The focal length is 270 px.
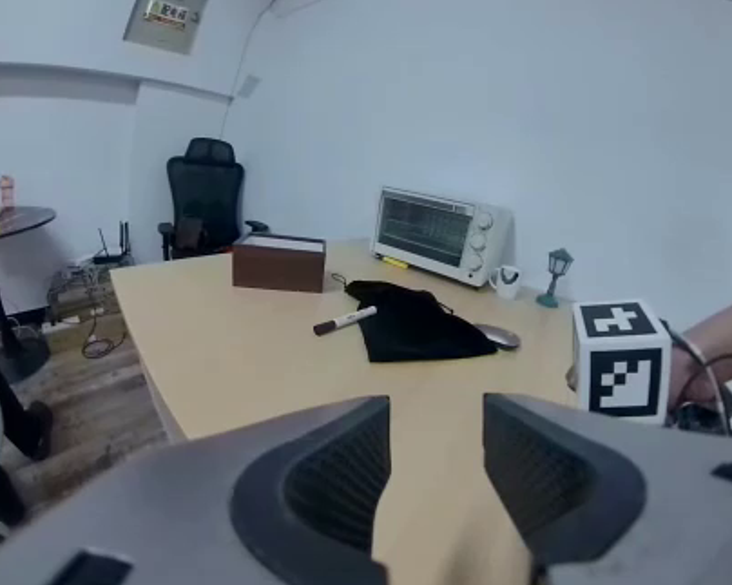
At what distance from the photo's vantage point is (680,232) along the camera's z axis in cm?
50.8

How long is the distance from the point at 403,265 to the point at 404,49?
39.14 inches

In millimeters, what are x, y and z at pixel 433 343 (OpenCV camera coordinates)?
(117, 92, 472)

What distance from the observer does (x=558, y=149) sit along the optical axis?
2.294 ft

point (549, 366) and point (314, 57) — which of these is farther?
point (314, 57)

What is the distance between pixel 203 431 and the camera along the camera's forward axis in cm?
27.8

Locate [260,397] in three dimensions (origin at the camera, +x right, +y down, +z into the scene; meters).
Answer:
(-0.134, 0.130, 0.338)

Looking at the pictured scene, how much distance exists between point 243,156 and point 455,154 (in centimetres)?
158.6

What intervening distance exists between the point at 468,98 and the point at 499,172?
1.091 ft

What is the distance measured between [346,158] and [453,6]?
0.87 meters

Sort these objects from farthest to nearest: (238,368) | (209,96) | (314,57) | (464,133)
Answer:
1. (209,96)
2. (314,57)
3. (464,133)
4. (238,368)

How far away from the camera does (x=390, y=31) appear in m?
0.96

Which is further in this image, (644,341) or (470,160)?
(470,160)

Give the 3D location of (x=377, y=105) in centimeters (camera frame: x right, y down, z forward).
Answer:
(2.0, -85.6, 109.8)

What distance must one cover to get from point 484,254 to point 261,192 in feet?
5.18

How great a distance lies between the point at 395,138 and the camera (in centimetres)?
108.3

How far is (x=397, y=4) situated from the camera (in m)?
0.90

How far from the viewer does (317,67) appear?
1269mm

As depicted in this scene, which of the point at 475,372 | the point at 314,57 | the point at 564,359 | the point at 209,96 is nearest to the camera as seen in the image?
the point at 475,372

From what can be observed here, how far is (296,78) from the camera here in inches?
54.46

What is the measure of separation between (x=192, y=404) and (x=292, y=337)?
19.2cm

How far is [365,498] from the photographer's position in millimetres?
97

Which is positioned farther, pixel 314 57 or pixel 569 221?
pixel 314 57
